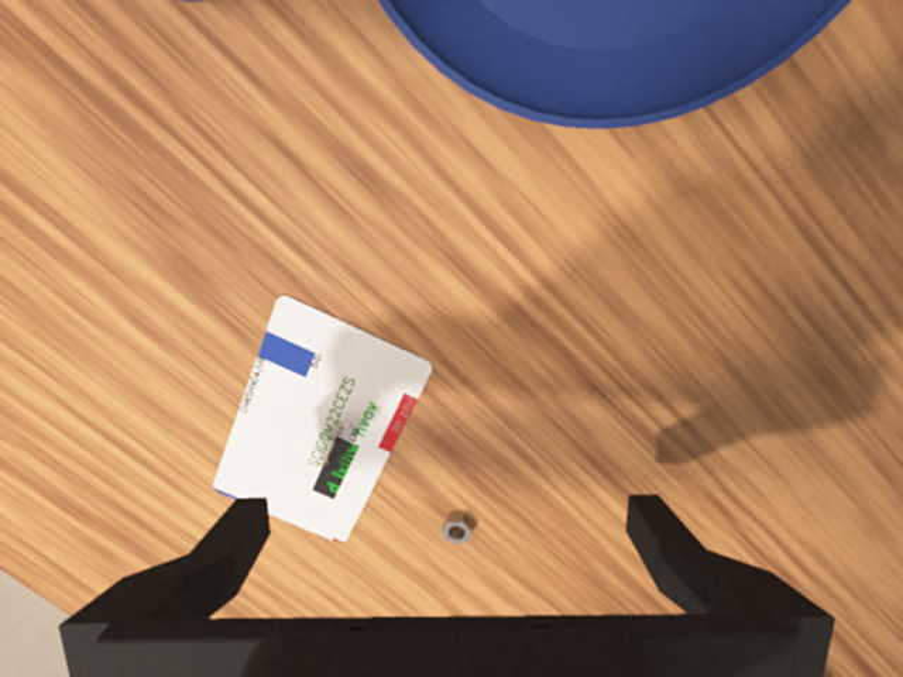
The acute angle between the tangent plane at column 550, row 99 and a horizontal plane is 30 deg.
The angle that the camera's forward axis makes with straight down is 23 deg.
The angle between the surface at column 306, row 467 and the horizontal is 0 deg.
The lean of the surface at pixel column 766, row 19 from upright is 68 deg.
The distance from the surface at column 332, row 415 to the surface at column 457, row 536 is 6.4 cm.
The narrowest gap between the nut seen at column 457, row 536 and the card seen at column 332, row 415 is 2.9 cm.
